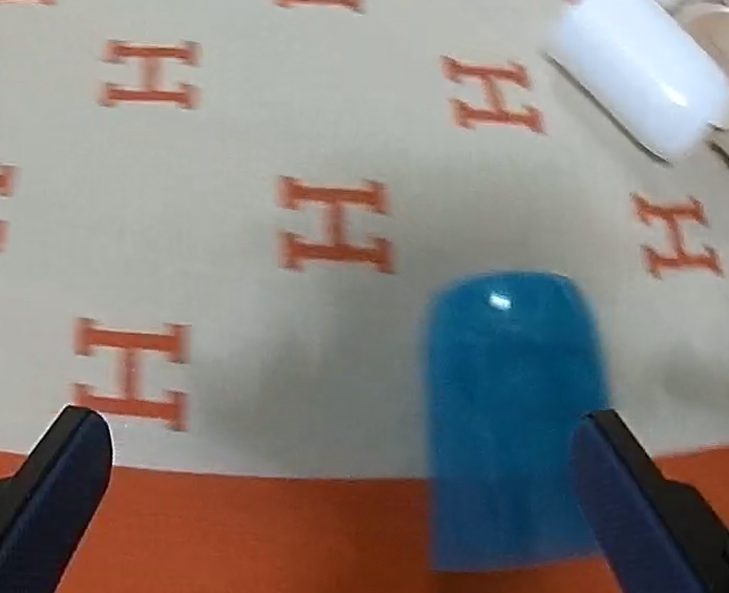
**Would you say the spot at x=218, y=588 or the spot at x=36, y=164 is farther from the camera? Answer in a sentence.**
The spot at x=36, y=164 lies farther out.

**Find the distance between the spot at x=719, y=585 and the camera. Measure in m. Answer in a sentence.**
That's 0.071 m.

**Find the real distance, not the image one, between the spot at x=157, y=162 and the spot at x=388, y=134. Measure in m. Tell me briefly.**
~0.112 m

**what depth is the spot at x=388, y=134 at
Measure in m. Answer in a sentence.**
The depth is 0.307 m.

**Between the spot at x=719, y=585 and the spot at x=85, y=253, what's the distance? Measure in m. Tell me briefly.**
Around 0.265 m, point to point.

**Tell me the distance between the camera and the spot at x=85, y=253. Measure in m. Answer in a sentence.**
It's 0.266 m away.

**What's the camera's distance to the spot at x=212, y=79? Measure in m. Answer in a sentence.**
Its depth is about 0.304 m.

